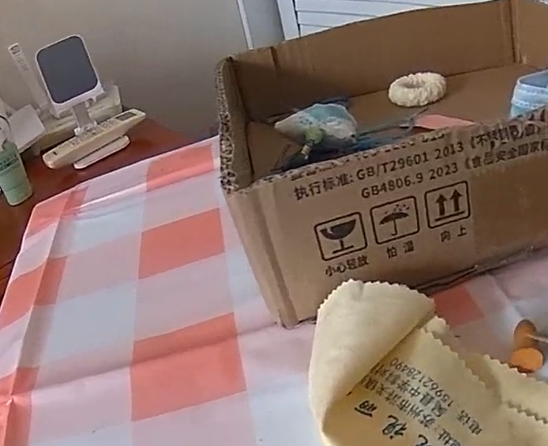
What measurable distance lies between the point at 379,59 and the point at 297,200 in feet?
0.89

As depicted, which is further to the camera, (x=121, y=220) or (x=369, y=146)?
(x=121, y=220)

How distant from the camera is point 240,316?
0.29 m

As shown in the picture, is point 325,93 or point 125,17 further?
point 125,17

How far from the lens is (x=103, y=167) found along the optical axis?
0.69 metres

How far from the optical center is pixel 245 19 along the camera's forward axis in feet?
3.39

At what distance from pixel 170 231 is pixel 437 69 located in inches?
10.12

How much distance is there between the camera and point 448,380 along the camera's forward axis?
205 millimetres

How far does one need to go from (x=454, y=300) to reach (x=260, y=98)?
263mm

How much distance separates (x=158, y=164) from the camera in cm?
48.0

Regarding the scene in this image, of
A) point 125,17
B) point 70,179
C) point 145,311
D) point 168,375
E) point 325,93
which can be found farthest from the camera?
point 125,17

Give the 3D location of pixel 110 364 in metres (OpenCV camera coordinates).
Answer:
(-0.084, 0.069, 0.286)

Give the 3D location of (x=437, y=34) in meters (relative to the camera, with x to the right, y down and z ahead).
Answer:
(0.129, -0.160, 0.460)

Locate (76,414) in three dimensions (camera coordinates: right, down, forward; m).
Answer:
(-0.097, 0.087, 0.262)

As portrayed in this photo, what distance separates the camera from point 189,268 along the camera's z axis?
34.4 cm

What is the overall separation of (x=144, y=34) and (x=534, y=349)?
899 millimetres

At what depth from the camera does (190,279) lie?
33.4 centimetres

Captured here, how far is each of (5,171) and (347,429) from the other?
58.5 centimetres

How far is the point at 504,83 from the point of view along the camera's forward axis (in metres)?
0.44

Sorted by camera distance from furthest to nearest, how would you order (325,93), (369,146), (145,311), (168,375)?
1. (325,93)
2. (369,146)
3. (145,311)
4. (168,375)

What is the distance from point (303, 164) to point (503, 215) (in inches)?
5.17

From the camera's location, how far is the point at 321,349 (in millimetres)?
218

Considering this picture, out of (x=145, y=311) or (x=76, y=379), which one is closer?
(x=76, y=379)
